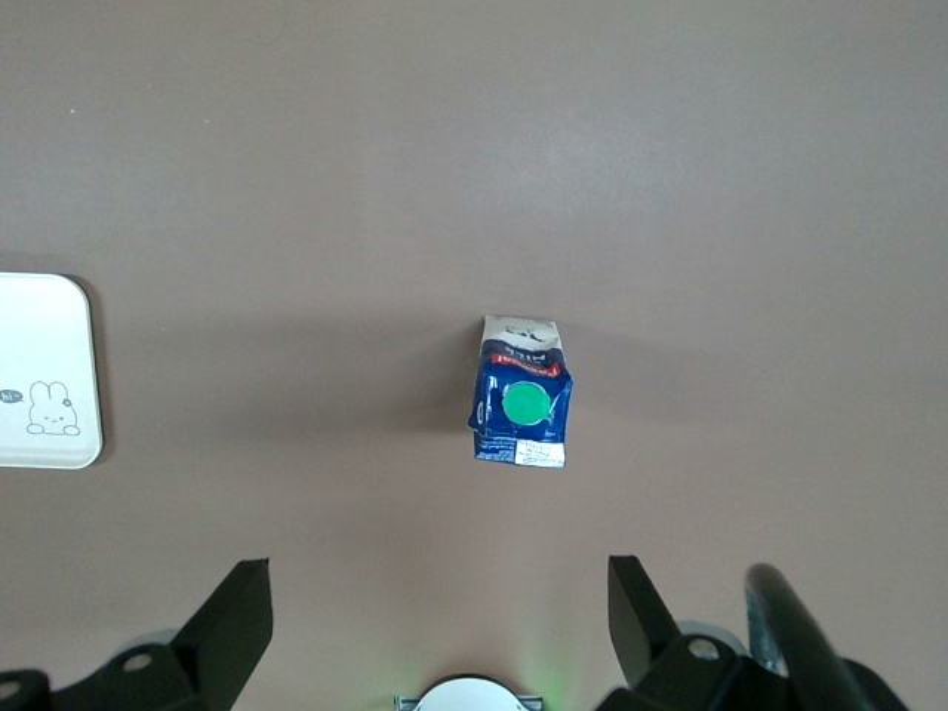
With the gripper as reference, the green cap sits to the right.
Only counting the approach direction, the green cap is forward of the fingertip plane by 263 millimeters.
